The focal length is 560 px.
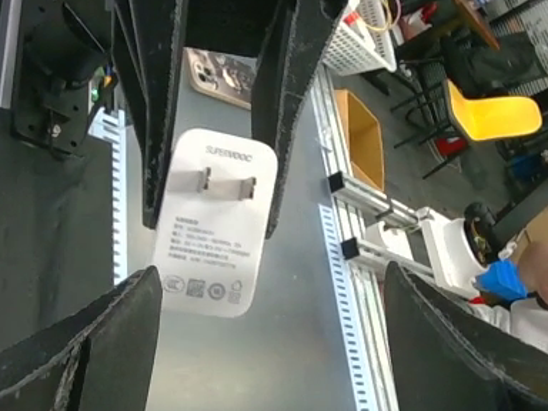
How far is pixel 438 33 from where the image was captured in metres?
3.701

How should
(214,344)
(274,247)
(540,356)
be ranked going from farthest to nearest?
(274,247) > (214,344) > (540,356)

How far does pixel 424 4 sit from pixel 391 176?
4.126 ft

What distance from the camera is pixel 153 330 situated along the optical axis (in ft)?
0.456

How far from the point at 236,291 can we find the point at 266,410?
1.466 ft

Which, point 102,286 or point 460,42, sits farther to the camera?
point 460,42

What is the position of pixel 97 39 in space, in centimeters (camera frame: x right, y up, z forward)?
(-14.4, 13.6, 45.5)

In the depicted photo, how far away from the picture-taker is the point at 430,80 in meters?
3.784

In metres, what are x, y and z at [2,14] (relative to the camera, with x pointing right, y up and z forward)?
(-0.256, 0.180, 0.523)

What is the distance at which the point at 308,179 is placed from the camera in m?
0.833

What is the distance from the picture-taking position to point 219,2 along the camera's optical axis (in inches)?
7.92

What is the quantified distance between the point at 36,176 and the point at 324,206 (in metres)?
0.458

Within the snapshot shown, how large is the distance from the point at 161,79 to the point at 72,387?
0.107 m

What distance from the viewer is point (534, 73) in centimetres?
373.1

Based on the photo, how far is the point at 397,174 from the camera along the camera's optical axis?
10.914ft

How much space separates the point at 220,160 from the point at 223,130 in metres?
0.547

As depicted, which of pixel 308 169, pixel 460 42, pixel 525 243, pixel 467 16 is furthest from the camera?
pixel 460 42

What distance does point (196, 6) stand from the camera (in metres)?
0.203

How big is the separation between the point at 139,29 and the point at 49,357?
10.9 cm

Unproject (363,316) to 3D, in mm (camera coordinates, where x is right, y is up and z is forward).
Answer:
(126, -156, 791)

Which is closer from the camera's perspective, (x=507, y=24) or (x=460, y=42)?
(x=460, y=42)

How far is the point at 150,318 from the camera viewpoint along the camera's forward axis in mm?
135

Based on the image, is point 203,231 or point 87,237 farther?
point 87,237
